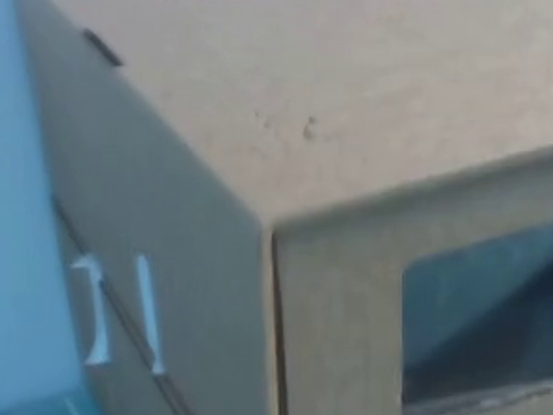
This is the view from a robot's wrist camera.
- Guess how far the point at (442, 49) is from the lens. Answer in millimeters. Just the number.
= 474
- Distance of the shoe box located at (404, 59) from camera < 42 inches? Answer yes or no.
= yes
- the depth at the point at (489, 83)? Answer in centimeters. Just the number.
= 43.9
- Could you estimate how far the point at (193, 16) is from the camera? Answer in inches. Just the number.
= 21.2
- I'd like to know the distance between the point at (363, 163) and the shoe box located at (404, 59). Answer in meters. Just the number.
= 0.096
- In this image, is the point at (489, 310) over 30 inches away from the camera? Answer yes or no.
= no
